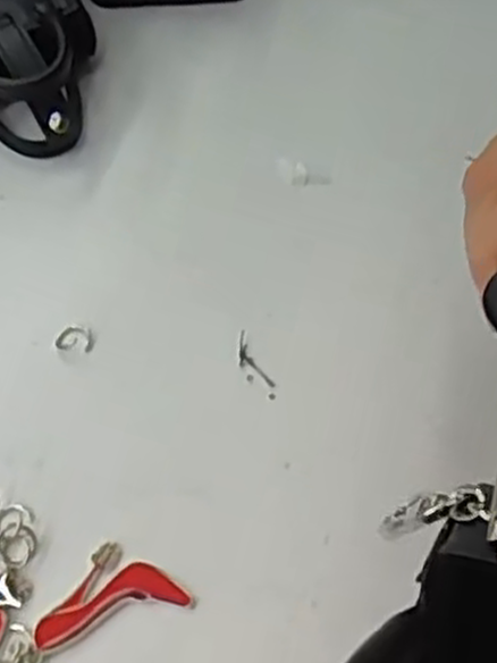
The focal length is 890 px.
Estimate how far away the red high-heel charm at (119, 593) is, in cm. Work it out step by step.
Endpoints: (32, 644), (190, 592)
True size: about 5.1 cm
Size in the image = sqrt((190 - 32)^2 + (644 - 592)^2) = 166 px
Distance = focal length * true size / size in the image = 890 * 5.1 / 166 = 27.3 cm
